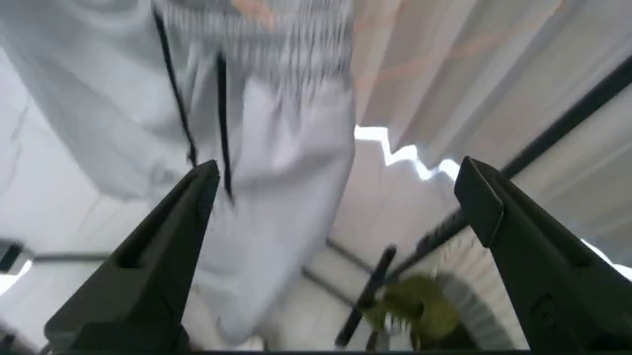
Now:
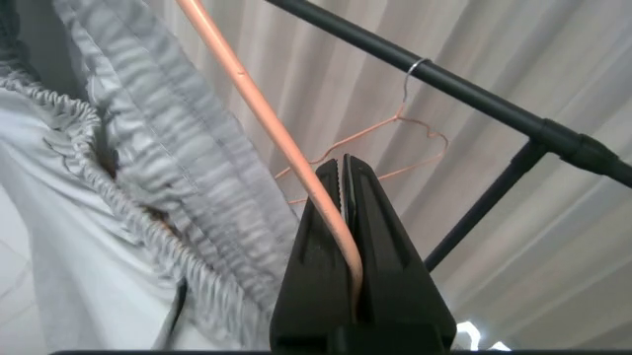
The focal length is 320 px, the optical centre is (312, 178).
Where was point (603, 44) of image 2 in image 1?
out of view
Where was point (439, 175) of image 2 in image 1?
[533, 50]
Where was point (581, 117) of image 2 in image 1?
out of view
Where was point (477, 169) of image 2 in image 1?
[591, 36]
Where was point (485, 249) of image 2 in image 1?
[582, 141]
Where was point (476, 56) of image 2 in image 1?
out of view
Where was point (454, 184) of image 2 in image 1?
[553, 61]
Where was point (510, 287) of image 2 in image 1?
[607, 184]
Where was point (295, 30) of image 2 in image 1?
out of view
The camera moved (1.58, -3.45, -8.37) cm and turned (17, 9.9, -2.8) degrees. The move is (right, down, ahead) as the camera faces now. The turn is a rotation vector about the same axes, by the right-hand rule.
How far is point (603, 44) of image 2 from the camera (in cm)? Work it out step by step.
Same point in image 1: out of view, so can't triangulate
Estimated depth ≈ 74.1 cm
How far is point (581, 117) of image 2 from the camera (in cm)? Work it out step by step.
Same point in image 1: out of view, so can't triangulate
Estimated depth ≈ 84.0 cm
